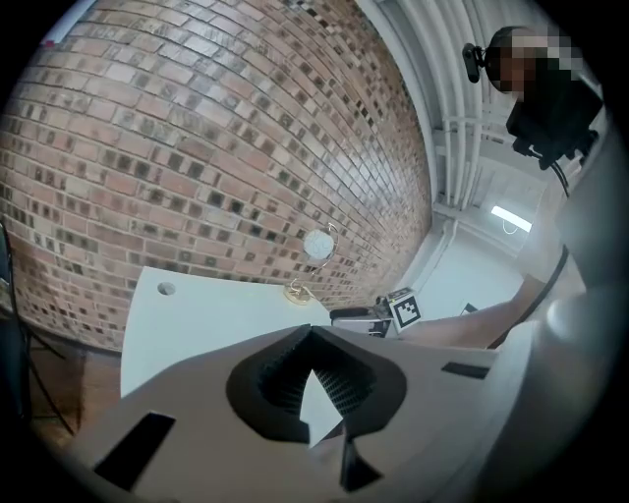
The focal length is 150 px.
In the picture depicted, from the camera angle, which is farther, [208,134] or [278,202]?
[278,202]

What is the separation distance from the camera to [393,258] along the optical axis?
187.9 cm

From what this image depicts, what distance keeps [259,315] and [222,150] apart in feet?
1.91

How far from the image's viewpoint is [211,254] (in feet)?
1.71

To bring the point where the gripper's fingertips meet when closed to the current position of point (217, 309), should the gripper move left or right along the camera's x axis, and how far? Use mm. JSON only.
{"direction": "left", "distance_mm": 305}

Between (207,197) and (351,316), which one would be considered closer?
(351,316)

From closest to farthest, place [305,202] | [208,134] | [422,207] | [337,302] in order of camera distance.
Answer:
[208,134] → [305,202] → [337,302] → [422,207]

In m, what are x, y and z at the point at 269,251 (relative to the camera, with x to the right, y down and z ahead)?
(-0.193, 0.012, 0.677)

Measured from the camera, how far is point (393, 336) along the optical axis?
0.25 meters

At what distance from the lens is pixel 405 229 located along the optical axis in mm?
1677

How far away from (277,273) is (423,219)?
2495 millimetres

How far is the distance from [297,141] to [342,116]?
28.4 centimetres

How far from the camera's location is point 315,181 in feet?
2.11

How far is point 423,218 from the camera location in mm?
2058

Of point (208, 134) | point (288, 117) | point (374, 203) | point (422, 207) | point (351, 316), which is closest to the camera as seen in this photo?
point (351, 316)

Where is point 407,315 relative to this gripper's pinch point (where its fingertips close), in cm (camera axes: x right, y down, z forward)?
(18.4, 8.2, 14.0)

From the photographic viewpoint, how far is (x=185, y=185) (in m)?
0.36

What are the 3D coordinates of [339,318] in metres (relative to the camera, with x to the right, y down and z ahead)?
(0.063, 0.157, 0.307)

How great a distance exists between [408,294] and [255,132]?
0.64 meters

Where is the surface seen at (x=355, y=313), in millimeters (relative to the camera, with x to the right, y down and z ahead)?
(105, 156, 327)

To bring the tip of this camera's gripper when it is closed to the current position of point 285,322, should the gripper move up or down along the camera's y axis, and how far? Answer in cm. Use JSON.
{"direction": "down", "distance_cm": 23.6}

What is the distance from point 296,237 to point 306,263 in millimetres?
204

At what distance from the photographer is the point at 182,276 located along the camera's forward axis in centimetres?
42.3

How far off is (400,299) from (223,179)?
23.73 inches

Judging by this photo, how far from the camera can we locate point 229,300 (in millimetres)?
478

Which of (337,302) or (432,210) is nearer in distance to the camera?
(337,302)

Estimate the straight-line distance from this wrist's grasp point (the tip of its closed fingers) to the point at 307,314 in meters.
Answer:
0.61
